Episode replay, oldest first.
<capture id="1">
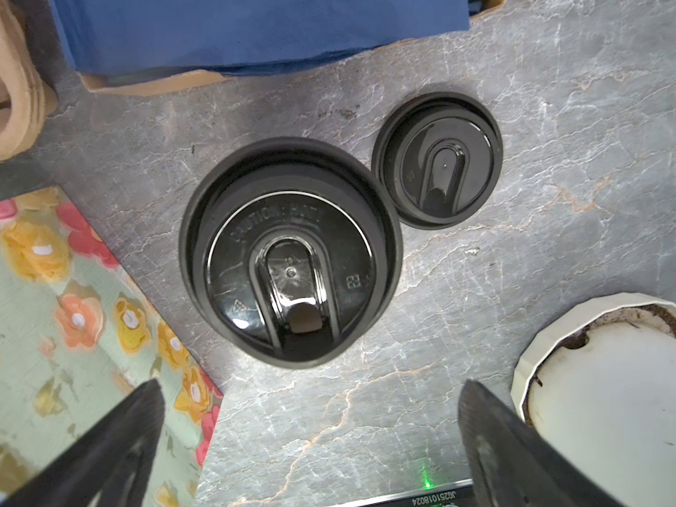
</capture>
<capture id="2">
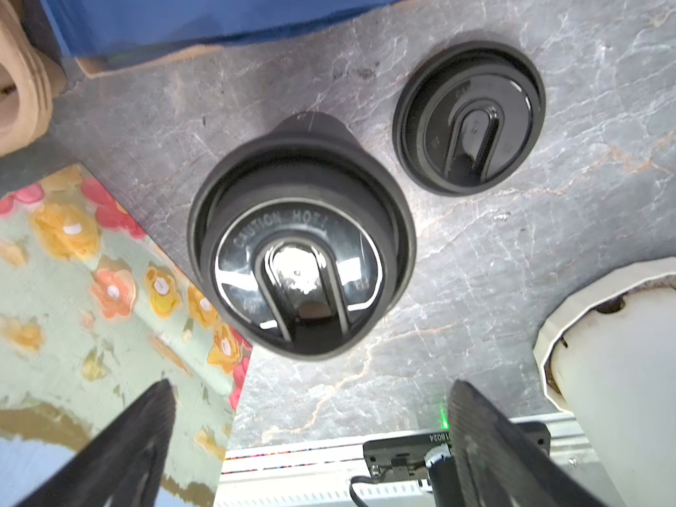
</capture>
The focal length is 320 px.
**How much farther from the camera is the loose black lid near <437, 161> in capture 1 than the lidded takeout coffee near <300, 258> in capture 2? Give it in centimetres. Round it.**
10 centimeters

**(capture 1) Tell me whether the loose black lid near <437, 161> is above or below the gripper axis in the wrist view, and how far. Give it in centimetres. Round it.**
up 2 centimeters

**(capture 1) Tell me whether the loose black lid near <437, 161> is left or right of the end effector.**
right

